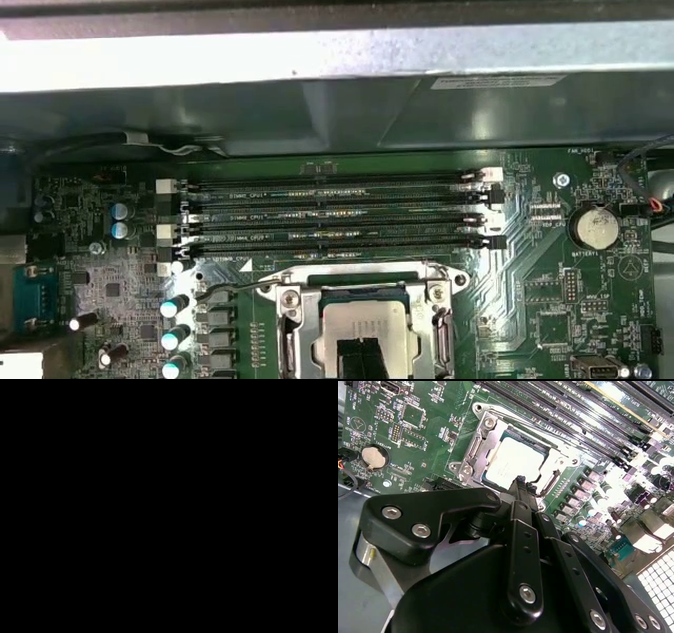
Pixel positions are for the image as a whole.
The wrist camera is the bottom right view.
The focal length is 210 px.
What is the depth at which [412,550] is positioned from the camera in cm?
6.6

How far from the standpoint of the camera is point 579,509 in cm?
21.4

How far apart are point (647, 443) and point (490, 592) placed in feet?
0.555

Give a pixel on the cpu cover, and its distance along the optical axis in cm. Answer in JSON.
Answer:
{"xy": [475, 452], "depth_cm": 17.8}

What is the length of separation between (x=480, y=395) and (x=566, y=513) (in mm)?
132

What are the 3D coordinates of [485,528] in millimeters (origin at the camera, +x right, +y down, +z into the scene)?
(-10, 12, 109)

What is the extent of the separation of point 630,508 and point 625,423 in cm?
9.0

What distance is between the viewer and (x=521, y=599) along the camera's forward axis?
0.197 feet

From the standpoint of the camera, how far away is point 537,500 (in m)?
0.203

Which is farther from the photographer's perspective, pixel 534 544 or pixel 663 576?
pixel 663 576

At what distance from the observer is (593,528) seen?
22.7 cm

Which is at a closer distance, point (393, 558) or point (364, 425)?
point (393, 558)

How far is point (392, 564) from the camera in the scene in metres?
0.067

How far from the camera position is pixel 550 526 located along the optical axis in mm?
118

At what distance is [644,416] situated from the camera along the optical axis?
16.4cm

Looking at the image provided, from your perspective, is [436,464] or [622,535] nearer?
[436,464]

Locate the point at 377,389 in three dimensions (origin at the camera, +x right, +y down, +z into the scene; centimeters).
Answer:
(-9.8, -9.0, 15.8)

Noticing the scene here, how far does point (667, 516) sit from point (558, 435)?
13.3 centimetres
